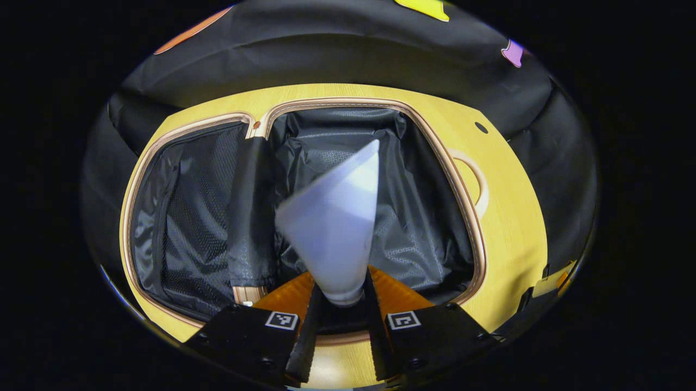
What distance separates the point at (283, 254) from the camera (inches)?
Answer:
6.6 in or so.
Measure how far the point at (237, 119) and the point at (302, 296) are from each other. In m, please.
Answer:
Somewhere around 0.255 m.
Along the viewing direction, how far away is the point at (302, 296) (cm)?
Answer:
I'd say 9.0 cm.
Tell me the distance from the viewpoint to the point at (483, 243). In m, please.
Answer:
Estimated at 0.128 m.
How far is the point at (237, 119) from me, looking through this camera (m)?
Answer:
The camera is 0.185 m from the point at (237, 119).
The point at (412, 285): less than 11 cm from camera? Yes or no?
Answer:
no
